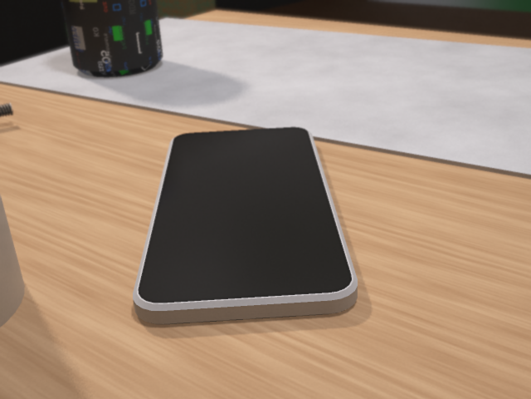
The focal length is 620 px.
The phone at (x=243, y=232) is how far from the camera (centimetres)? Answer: Somewhere near 23 centimetres.
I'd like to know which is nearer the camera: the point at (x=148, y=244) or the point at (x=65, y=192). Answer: That's the point at (x=148, y=244).
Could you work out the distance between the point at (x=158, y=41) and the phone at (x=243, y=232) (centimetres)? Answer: They're about 27 centimetres apart.
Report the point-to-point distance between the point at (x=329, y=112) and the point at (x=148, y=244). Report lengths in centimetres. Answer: Roughly 17 centimetres in a straight line.
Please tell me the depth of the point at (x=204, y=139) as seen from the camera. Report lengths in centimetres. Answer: The point at (x=204, y=139) sits about 31 centimetres away.
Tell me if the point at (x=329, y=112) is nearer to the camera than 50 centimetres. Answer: Yes
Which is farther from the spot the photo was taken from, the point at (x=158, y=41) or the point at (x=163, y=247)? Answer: The point at (x=158, y=41), by depth.
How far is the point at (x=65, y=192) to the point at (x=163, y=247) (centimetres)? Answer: Estimated: 9 centimetres.
